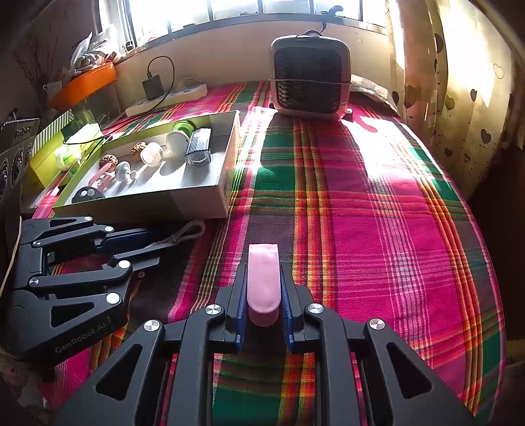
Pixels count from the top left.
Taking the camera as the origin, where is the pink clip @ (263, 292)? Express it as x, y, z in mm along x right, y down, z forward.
(1, 37, 98)
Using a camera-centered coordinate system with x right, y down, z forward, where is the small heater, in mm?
(69, -196, 214)
